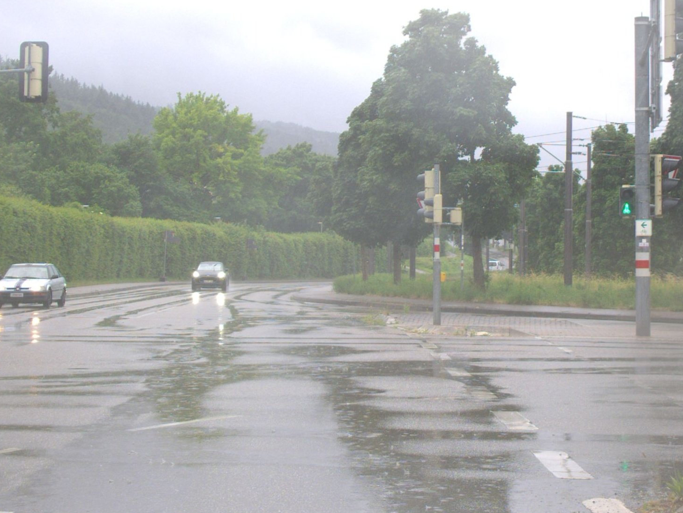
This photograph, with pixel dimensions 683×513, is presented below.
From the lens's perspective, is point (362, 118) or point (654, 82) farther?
point (362, 118)

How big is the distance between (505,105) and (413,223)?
1168cm

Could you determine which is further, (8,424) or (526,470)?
(8,424)

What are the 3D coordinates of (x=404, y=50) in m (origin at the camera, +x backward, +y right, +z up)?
(-53.72, 2.10, 6.83)

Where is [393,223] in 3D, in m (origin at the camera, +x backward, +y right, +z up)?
(-62.49, 2.03, 1.27)

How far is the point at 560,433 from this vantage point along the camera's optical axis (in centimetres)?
1360

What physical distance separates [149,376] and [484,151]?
36234 millimetres

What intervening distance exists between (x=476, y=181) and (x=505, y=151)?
4597 millimetres

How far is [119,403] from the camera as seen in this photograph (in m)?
15.6

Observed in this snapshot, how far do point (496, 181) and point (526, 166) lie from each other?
137 cm

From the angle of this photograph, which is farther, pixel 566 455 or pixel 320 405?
pixel 320 405

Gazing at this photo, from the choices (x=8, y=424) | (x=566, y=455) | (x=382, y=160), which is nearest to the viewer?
(x=566, y=455)

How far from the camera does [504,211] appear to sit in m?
52.3

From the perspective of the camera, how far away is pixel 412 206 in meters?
52.8

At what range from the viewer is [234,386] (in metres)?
17.8

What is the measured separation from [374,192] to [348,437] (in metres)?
49.5

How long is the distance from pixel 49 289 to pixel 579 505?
39.8m

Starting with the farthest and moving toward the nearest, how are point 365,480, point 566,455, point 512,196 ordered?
1. point 512,196
2. point 566,455
3. point 365,480

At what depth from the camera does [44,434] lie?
13251mm

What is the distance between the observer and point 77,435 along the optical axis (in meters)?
13.0

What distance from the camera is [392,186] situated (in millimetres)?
52516

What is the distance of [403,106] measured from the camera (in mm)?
52297

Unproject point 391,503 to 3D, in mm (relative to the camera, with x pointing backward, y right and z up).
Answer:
(-9703, 300, -1477)
